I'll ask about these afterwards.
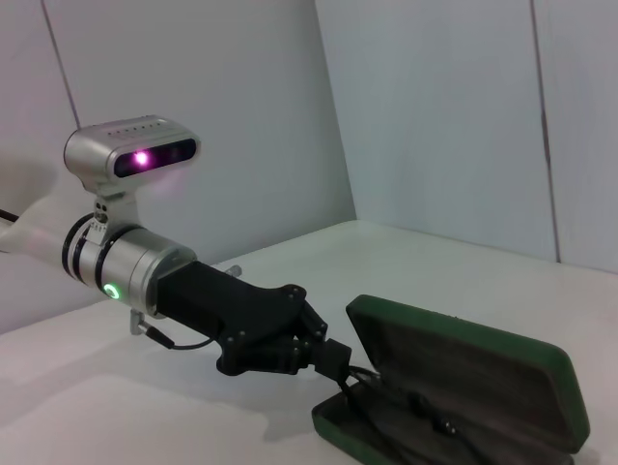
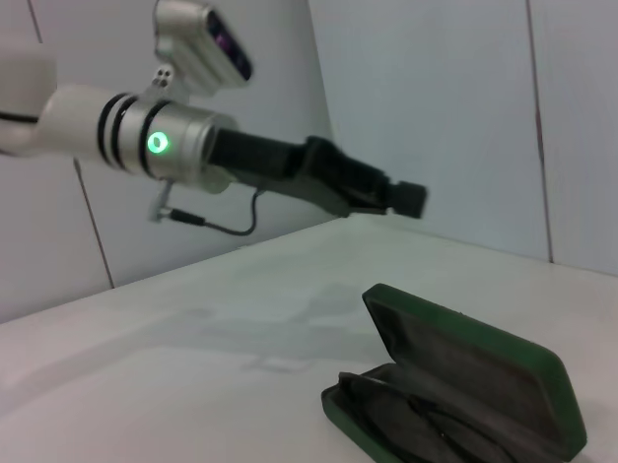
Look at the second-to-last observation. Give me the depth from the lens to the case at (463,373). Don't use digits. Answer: Thirty-four centimetres
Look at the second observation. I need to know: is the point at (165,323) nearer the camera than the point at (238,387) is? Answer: No
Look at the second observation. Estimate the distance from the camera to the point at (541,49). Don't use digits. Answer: Fifty-four centimetres
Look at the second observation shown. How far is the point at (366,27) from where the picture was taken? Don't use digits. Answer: Seventy-seven centimetres
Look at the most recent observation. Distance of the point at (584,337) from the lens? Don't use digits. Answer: Forty-six centimetres
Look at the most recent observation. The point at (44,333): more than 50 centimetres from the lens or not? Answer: Yes
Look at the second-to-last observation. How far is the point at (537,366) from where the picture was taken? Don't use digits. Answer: Thirty centimetres
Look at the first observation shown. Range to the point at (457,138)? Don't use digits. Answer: Sixty-nine centimetres
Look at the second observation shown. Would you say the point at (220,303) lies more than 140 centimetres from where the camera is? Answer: No
